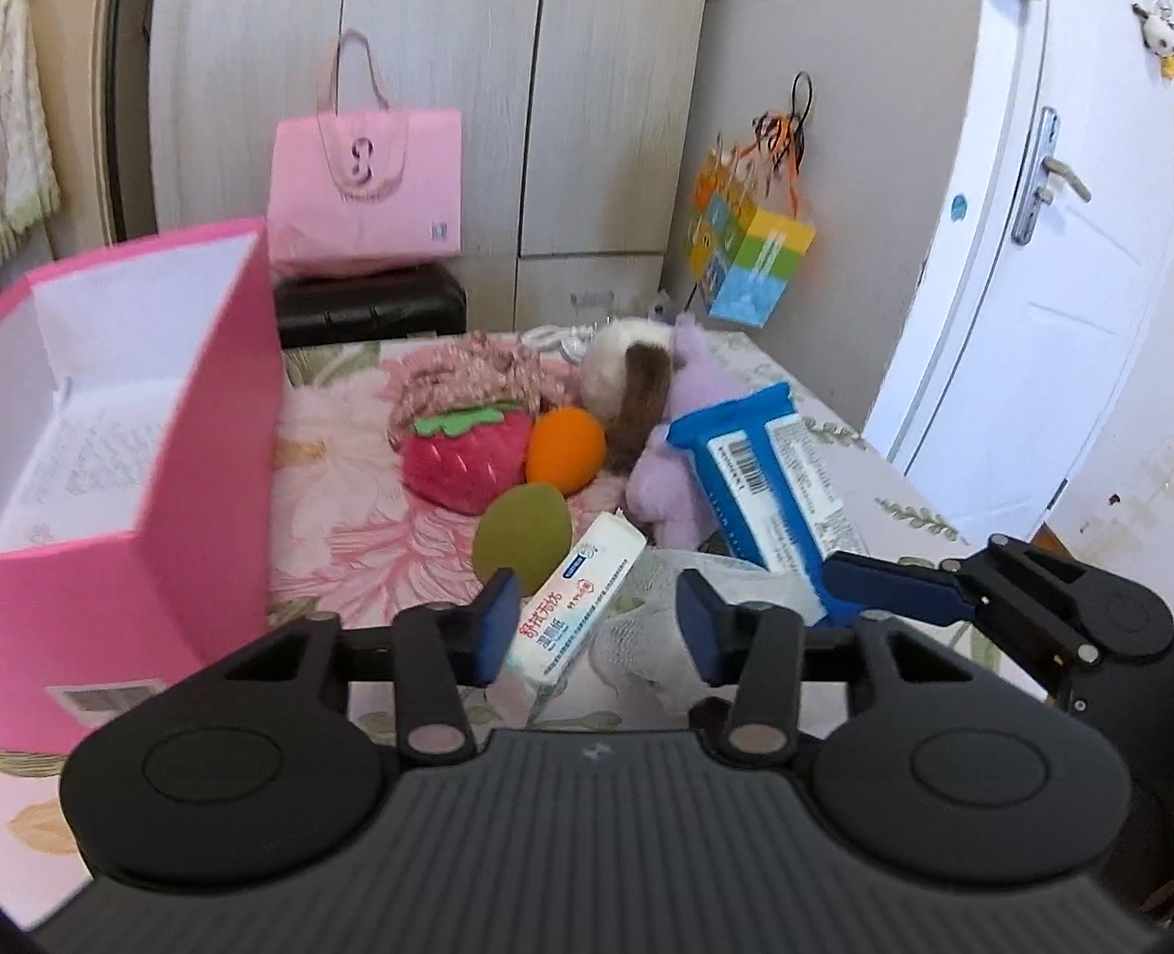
Input: The pink tote bag at <366, 194> stays put; if you carried the orange ball at <566, 448> there, would you move it right or left across the image?
Output: left
Input: Toward the orange ball at <566, 448>: does the colourful bag at <748, 268> go closer to the camera or farther from the camera?
Output: closer
Input: Which direction in the image, down or up, should the colourful bag at <748, 268> be moved toward the white tissue pack at <580, 605>?
Output: down
Input: Tell me whether the colourful bag at <748, 268> is left or right of the red strawberry plush at <469, 459> in the image.
Output: right
